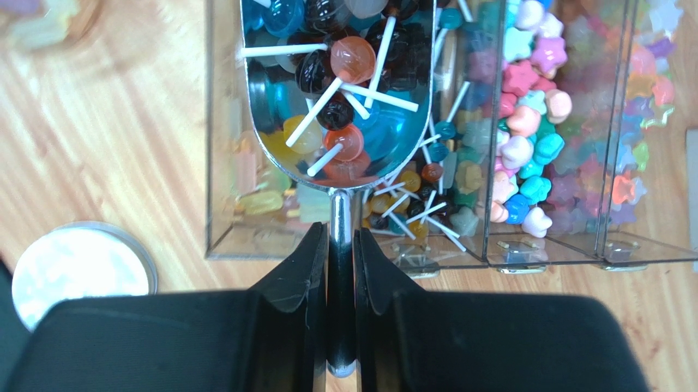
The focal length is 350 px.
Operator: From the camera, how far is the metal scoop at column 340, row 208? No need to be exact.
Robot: Roughly 120mm.
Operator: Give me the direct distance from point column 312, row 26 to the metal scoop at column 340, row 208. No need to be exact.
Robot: Around 70mm.
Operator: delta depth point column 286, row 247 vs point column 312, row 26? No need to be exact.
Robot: Point column 286, row 247 sits 73mm further back.
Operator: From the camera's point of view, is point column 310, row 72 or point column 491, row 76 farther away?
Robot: I'd go with point column 491, row 76.
